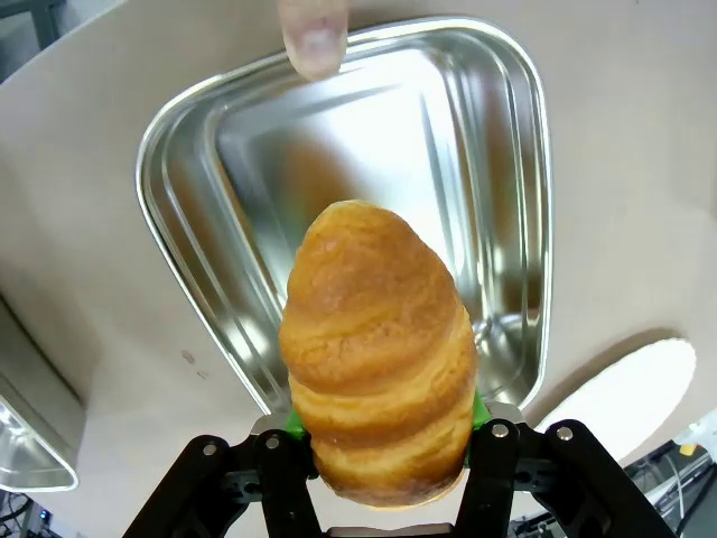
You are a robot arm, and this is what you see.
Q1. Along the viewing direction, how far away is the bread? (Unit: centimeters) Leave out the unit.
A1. 9.0

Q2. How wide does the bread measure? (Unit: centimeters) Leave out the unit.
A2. 4.9

